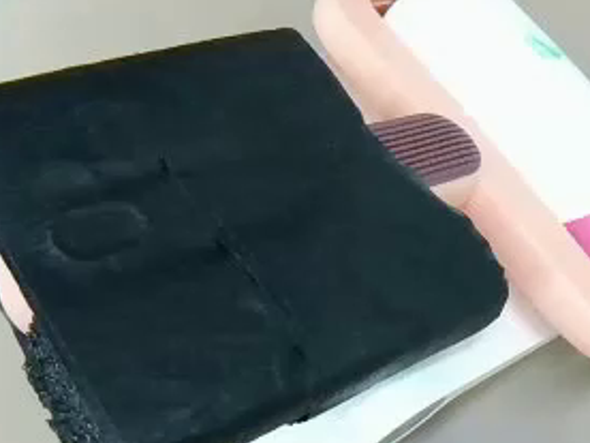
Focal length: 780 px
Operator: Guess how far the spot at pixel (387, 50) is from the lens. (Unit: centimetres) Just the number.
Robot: 20.2
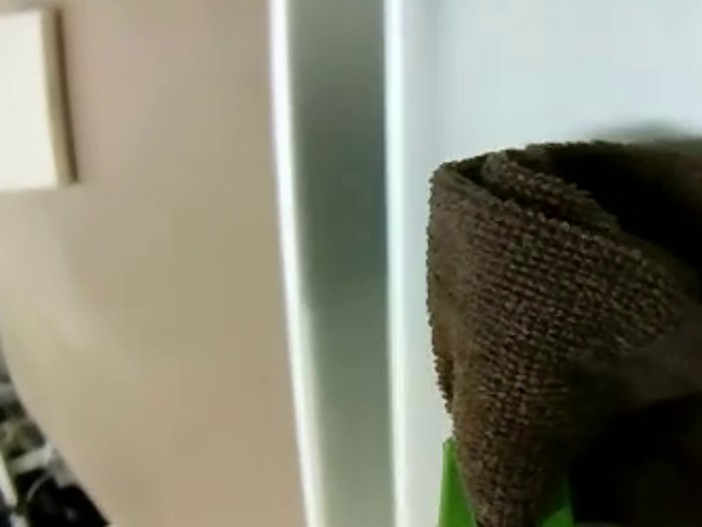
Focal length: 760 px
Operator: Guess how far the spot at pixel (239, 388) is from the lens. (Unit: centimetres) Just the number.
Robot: 32.4
